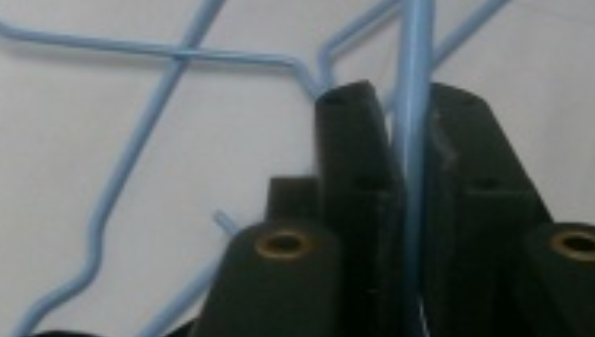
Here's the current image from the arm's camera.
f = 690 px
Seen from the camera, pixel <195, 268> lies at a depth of 264 mm.
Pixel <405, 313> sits 95 mm from the camera.
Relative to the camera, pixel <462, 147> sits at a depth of 95 mm.
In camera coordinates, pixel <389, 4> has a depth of 300 mm.
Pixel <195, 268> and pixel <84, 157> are 69 mm apart.
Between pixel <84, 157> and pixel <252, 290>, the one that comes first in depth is pixel <252, 290>.
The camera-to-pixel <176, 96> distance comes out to 297 mm.
